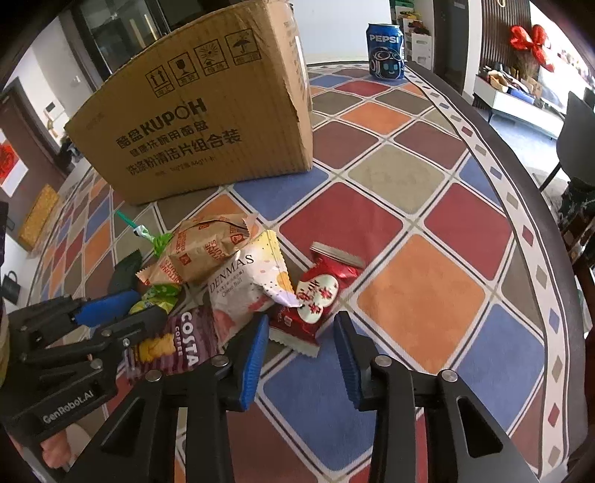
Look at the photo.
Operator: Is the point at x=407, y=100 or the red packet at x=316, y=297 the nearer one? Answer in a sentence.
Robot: Between the point at x=407, y=100 and the red packet at x=316, y=297, the one more in the foreground is the red packet at x=316, y=297.
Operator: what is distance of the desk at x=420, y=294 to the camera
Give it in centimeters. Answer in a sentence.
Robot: From the lens, the desk at x=420, y=294 is about 12.3 centimeters away.
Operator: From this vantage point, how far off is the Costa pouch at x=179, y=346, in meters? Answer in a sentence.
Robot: From the lens, the Costa pouch at x=179, y=346 is about 0.127 meters away.
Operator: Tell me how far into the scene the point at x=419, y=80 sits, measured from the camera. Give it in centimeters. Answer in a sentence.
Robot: The camera sees the point at x=419, y=80 at a depth of 27.8 centimeters.
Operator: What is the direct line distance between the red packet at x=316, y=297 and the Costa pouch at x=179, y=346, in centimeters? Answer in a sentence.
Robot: Taking depth into account, the red packet at x=316, y=297 and the Costa pouch at x=179, y=346 are 9.6 centimeters apart.
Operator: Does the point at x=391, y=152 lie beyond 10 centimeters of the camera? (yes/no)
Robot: yes
